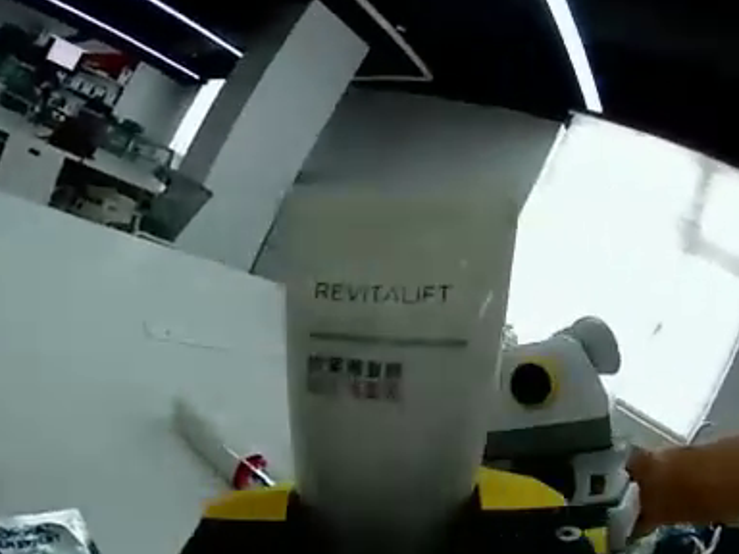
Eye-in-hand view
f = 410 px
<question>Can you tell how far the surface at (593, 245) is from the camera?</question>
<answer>8.0 feet</answer>
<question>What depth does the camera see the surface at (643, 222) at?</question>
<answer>7.4 feet</answer>
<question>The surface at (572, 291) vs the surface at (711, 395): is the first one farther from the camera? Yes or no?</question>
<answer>Yes</answer>
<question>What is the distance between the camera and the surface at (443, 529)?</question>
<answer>0.3 feet</answer>
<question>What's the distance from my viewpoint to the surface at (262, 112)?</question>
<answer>9.4 feet</answer>
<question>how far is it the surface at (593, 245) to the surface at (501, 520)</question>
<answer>9.2 feet</answer>
